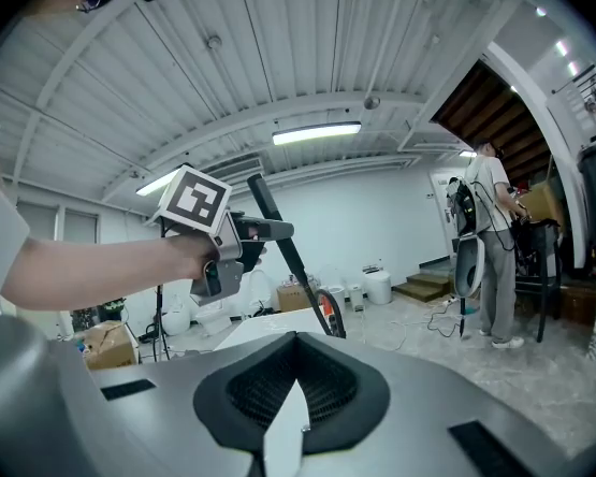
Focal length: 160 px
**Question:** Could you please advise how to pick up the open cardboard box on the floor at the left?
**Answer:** Support it from underneath with both hands.

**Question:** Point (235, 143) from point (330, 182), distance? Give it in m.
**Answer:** 2.69 m

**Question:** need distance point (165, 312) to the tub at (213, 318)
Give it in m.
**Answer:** 2.31 m

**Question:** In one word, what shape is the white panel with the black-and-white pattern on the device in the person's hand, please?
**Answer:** Square

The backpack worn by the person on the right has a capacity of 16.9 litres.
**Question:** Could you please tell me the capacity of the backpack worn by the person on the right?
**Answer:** The backpack has a capacity of 16.9 litres.

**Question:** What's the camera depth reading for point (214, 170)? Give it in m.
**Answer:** 3.55 m

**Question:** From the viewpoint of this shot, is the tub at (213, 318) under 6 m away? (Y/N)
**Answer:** Y

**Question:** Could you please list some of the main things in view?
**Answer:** Two people, a handheld device, cardboard boxes, ceiling lights, wooden steps, a backpack.

